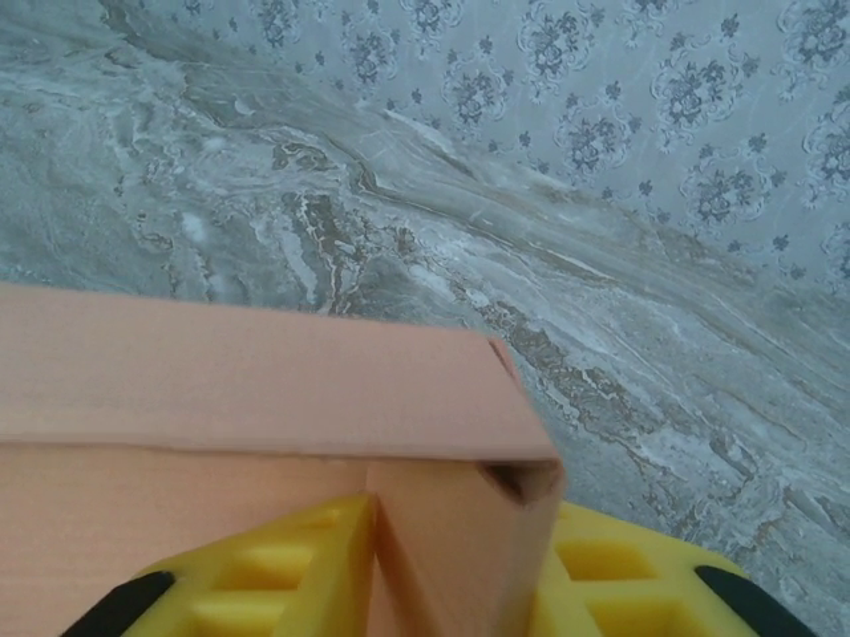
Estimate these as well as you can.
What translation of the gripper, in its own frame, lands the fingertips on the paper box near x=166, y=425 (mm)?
It's 29 millimeters to the left, 38 millimeters up and 24 millimeters back.
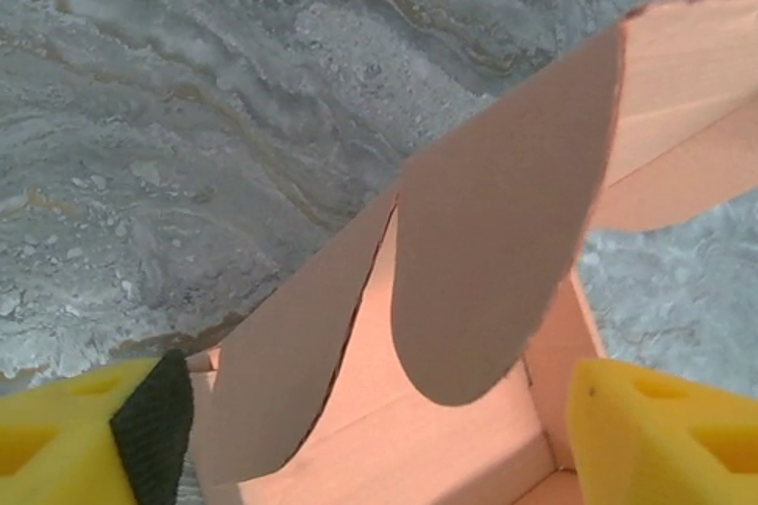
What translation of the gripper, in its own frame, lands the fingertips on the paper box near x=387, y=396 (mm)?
It's 6 millimeters to the right, 107 millimeters down and 101 millimeters forward.
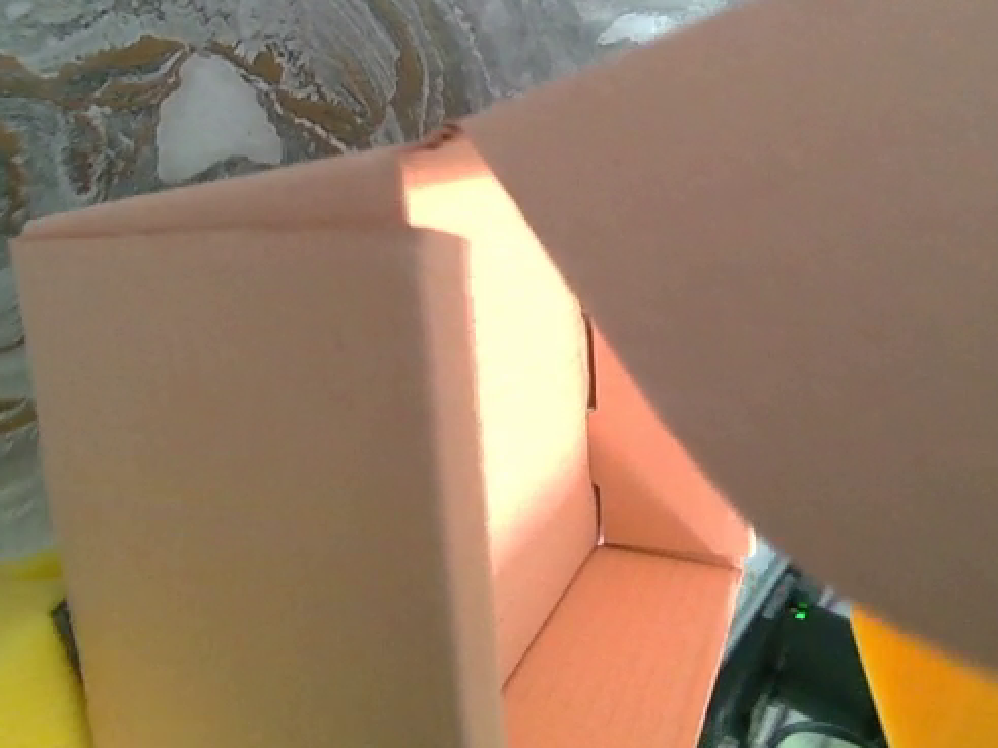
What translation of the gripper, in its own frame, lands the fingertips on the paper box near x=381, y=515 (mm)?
It's 9 millimeters to the left, 33 millimeters up and 26 millimeters back.
